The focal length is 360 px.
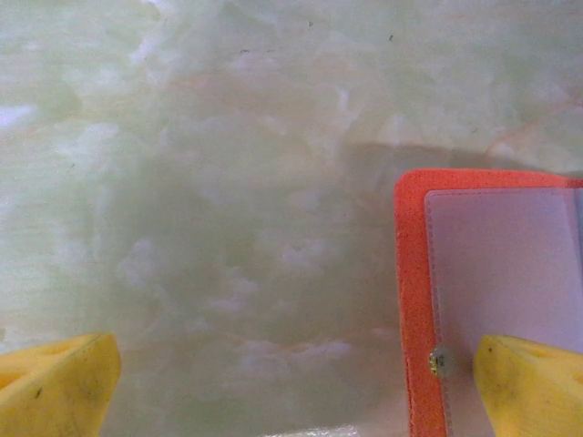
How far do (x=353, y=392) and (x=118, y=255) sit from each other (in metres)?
0.085

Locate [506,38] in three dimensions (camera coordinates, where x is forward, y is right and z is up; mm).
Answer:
(129, 78, 65)

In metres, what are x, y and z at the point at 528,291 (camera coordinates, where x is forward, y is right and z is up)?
(0.106, 0.071, -0.022)

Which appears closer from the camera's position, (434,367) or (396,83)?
(434,367)

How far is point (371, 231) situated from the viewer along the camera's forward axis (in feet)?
0.387

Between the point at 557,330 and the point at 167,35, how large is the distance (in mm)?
152

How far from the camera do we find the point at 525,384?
0.074 m

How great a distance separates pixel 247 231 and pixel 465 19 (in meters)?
0.109

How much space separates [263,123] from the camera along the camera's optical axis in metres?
0.116

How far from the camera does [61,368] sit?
2.82 inches

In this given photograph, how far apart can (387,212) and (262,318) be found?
0.053m

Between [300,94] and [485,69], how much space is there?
68 millimetres

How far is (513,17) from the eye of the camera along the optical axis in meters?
0.130

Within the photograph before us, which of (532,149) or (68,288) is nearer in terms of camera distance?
(68,288)

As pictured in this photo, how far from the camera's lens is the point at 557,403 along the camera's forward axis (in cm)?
6.5

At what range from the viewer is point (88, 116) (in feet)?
0.362

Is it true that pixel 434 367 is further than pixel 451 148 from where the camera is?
No

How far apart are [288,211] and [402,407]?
7.3 centimetres

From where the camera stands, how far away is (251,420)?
0.359 feet

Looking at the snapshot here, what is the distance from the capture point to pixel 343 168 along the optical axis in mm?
118

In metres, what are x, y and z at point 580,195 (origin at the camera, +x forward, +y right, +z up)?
(0.113, 0.092, 0.007)
